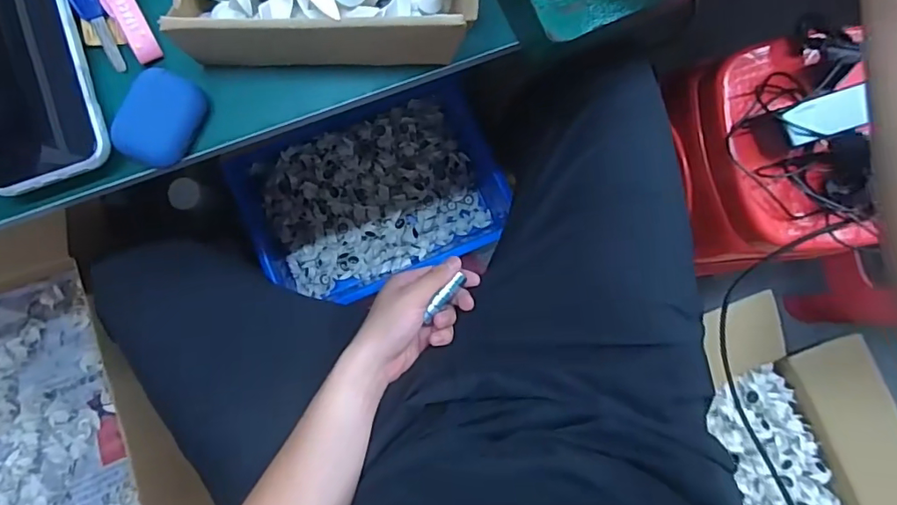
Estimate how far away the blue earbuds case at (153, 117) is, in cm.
35.1
